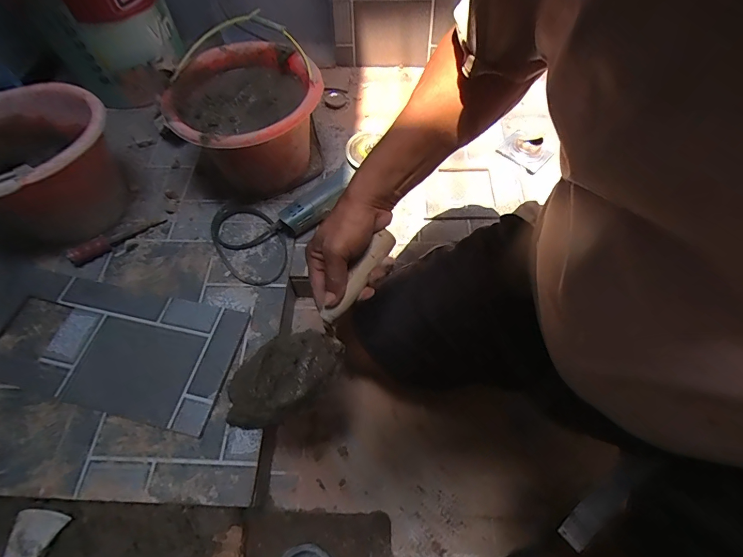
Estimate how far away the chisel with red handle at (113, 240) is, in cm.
77.5
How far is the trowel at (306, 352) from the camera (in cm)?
46.2
